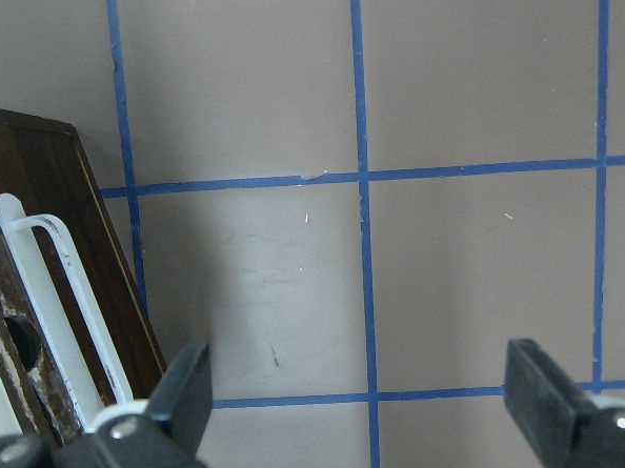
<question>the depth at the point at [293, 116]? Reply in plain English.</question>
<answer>In this image, the depth of the point at [293, 116] is roughly 48.9 cm.</answer>
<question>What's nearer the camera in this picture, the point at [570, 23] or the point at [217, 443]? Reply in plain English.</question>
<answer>Comparing how far the point at [570, 23] and the point at [217, 443] are from the camera, the nearer is the point at [570, 23].</answer>
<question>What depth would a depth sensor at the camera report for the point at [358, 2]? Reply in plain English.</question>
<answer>In camera coordinates, the point at [358, 2] has a depth of 47.2 cm.</answer>
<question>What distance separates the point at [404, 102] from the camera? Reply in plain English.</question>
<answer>The estimated depth of the point at [404, 102] from the camera is 48.3 cm.</answer>
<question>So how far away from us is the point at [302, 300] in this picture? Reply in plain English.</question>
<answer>From the look of it, the point at [302, 300] is 51.3 cm from the camera.</answer>
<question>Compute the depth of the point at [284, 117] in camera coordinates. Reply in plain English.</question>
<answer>The z-distance from the camera to the point at [284, 117] is 48.9 cm.</answer>
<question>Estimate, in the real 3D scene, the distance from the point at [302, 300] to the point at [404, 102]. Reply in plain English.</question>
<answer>Straight-line distance, the point at [302, 300] to the point at [404, 102]: 22.5 cm.</answer>
